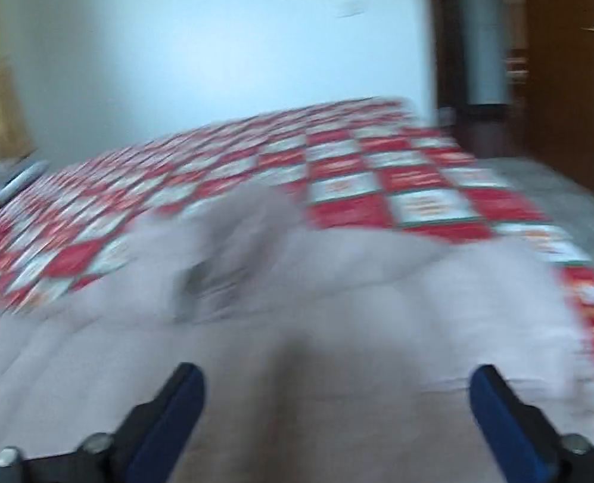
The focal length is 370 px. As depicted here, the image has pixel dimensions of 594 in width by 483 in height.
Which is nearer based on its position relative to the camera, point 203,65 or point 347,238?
point 347,238

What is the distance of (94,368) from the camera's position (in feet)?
0.721

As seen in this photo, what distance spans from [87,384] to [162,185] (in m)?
0.518

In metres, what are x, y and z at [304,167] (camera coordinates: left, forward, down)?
(-0.010, 0.587, -0.121)

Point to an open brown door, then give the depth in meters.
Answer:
(563,22), 1.403 meters

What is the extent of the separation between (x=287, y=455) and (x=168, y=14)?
2.247 m

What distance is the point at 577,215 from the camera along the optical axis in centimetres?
139.3

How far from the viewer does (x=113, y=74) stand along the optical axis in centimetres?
186.1

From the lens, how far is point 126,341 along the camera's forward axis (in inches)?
9.46

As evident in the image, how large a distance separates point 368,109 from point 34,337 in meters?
0.963

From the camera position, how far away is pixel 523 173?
194.5 centimetres

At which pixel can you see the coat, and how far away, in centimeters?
(316,327), 22.0 centimeters

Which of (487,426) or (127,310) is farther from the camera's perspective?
(127,310)

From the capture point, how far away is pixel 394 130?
725mm

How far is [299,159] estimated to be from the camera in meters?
0.636

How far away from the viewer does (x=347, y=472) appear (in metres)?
0.132

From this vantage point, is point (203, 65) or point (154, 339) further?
point (203, 65)

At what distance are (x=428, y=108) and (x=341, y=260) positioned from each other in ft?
6.617

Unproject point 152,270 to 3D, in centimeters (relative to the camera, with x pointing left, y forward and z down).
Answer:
(13.0, 31.0, 2.4)

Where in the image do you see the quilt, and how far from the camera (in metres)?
[403,182], 0.461 metres
